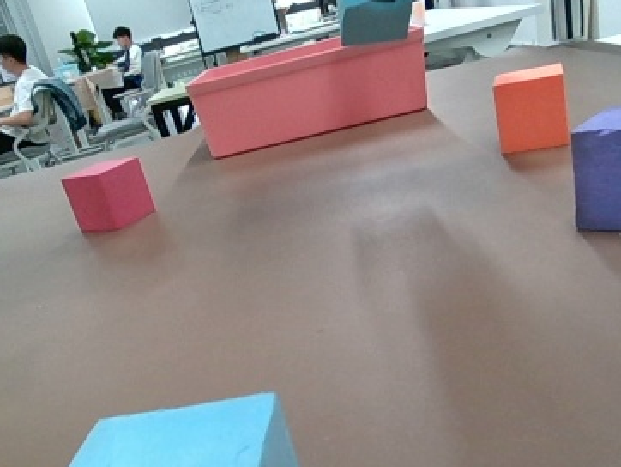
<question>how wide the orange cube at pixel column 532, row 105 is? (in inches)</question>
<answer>approx. 2.4 inches</answer>
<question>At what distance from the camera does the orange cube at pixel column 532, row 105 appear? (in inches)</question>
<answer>approx. 23.2 inches</answer>
